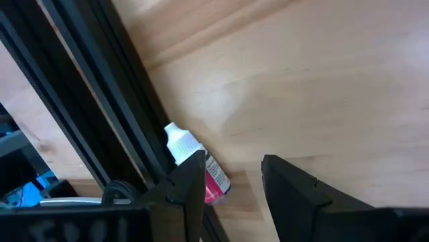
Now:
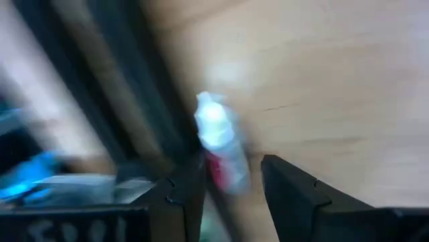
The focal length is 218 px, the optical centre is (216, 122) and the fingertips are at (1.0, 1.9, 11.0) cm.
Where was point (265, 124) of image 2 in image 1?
[235, 148]
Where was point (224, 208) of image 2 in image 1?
[209, 221]
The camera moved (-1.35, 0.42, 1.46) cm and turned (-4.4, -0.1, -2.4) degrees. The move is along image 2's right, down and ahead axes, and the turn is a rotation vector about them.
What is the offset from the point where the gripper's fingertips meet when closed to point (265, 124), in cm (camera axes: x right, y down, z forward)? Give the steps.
Match in image 1: (235, 148)
Lens distortion: small
With the camera's turn undone = (235, 148) rotated by (4.4, 0.1, 2.4) degrees = (235, 132)
Shift in x = 235 - 265 = -30 px
Pixels from centre = 235 - 216 = 19 px
Depth = (focal length · move right - pixels from centre · move ahead) / shift = (218 · (-1.35) - 19 · 1.46) / (-30) = (-294.3 - 27.74) / (-30) = -322.04 / (-30) = 10.7 cm
Right of the camera = (x - centre x) · depth / focal length = (265 - 216) · 10.7 / 218 = 2.4 cm
Down from the camera = (y - centre y) · depth / focal length = (124 - 122) · 10.7 / 218 = 0.1 cm
Offset = (right, down, depth) - fingertips = (2.4, 0.1, 10.7) - (1.0, 1.9, 11.0) = (1.4, -1.8, -0.3) cm
Between the fingers? maybe
